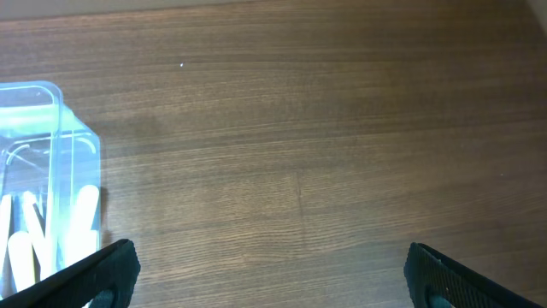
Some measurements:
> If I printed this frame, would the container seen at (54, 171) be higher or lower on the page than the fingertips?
higher
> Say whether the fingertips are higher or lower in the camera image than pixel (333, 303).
higher
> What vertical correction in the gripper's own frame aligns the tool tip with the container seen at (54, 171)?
down by 4.3 centimeters
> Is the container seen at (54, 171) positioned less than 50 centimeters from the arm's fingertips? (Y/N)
Y
